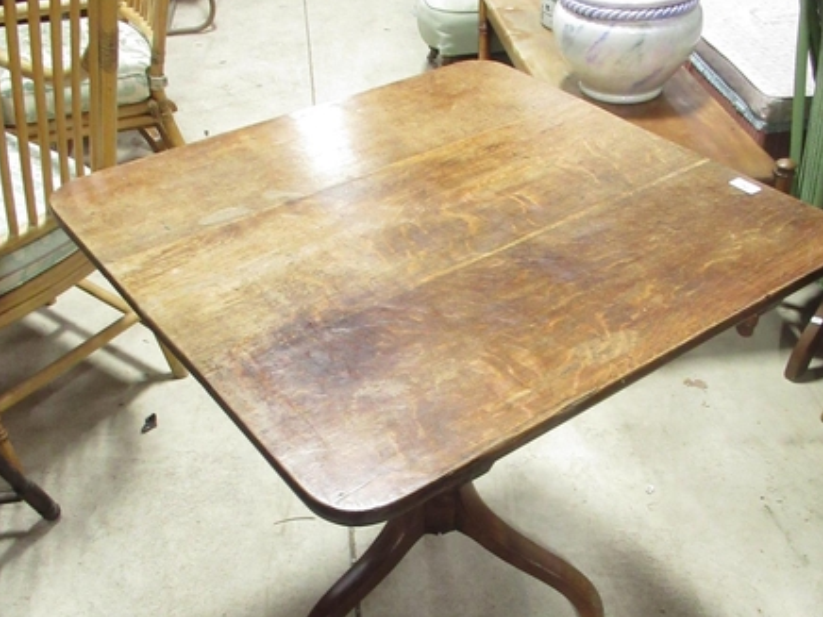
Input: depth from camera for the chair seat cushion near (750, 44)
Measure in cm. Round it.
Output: 260
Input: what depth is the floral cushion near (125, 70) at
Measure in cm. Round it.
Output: 262
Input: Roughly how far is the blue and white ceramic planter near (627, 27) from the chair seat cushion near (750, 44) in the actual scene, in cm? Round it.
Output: 64
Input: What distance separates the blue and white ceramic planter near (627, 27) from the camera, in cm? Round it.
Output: 210
